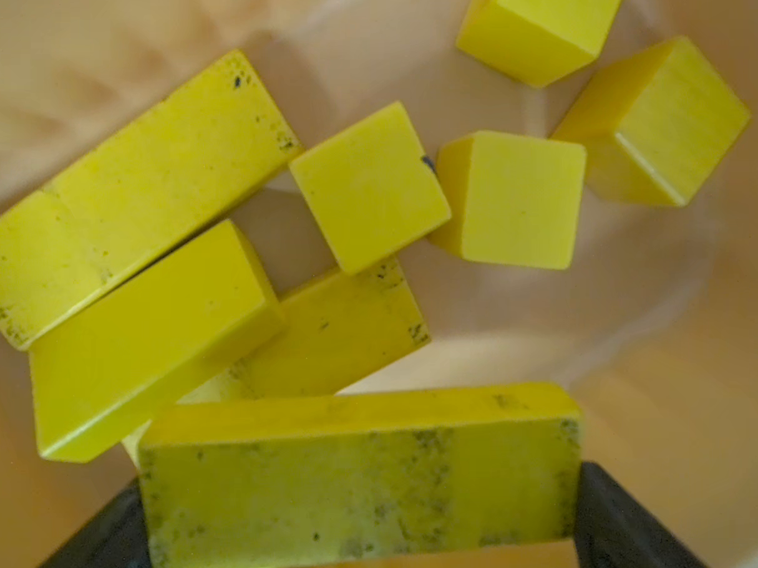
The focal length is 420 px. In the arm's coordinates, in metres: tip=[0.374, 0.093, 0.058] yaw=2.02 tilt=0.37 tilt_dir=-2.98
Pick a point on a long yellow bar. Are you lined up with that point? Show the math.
Long yellow bar: at (276, 483)
Spot straight below the gripper: (369, 489)
Gap right in the image ≈ -0.019 m
Gap up in the image ≈ 0.010 m
Image right, in the arm's axes = (cos(yaw), sin(yaw)) = (cos(2.02), sin(2.02)) = (-0.434, 0.901)
Image up, in the arm's axes = (-sin(yaw), cos(yaw)) = (-0.901, -0.434)
Move = gap right * image right + gap up * image up = -0.019 * (-0.434, 0.901) + 0.010 * (-0.901, -0.434) = (-0.001, -0.021) m
Goal = tip + move = (0.374, 0.093) + (-0.001, -0.021) = (0.373, 0.072) m
Distance to move = sqrt((-0.001)^2 + (-0.021)^2) = 0.021 m
Lined up (within 0.02 m)? 0.021 >= 0.02, so no
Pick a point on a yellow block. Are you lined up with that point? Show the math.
Yellow block: at (164, 177)
Spot straight below the gripper: (369, 489)
Gap right in the image ≈ -0.053 m
Gap up in the image ≈ 0.065 m
Image right, in the arm's axes = (cos(yaw), sin(yaw)) = (cos(2.02), sin(2.02)) = (-0.434, 0.901)
Image up, in the arm's axes = (-sin(yaw), cos(yaw)) = (-0.901, -0.434)
Move = gap right * image right + gap up * image up = -0.053 * (-0.434, 0.901) + 0.065 * (-0.901, -0.434) = (-0.036, -0.076) m
Goal = tip + move = (0.374, 0.093) + (-0.036, -0.076) = (0.338, 0.017) m
Distance to move = sqrt((-0.036)^2 + (-0.076)^2) = 0.084 m
Lined up (within 0.02 m)? 0.084 >= 0.02, so no
